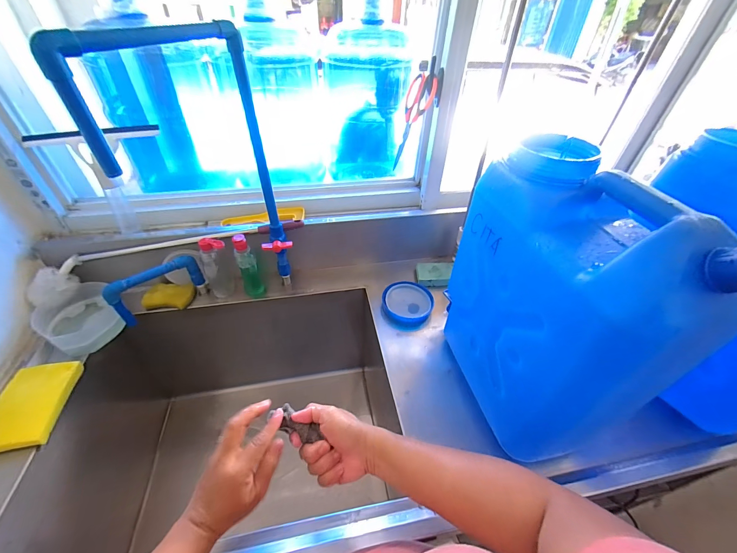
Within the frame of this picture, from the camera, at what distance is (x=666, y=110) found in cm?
78.5

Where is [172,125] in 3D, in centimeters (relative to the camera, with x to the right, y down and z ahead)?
(-64.2, -49.5, 102.4)

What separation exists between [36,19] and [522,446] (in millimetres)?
1276

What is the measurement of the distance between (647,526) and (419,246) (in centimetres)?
98.4

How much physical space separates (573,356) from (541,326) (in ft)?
0.146

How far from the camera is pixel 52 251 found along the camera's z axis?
66.5 cm

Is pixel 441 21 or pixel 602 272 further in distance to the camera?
pixel 441 21

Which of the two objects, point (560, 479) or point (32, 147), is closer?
point (560, 479)

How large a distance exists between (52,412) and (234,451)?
1.319 feet

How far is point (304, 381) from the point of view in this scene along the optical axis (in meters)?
1.022

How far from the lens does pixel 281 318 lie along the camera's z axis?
128.7cm

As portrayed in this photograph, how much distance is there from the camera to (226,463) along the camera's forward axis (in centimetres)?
37.1

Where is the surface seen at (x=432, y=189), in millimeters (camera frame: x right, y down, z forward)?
(168, -228, 820)

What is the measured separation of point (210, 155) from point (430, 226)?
3.057ft

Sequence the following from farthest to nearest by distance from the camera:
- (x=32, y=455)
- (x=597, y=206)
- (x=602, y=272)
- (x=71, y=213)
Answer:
(x=71, y=213)
(x=32, y=455)
(x=597, y=206)
(x=602, y=272)

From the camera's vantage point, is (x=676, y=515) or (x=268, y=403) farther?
(x=676, y=515)

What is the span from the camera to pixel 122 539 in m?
0.689

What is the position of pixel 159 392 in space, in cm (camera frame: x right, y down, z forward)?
(-59.1, 32.7, 88.3)

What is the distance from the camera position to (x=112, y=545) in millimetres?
658

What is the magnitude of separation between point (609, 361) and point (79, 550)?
0.921m

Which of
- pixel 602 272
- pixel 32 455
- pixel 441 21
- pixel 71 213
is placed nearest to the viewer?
pixel 602 272

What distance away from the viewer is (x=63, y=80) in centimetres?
33.2

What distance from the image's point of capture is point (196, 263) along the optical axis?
2.346 ft
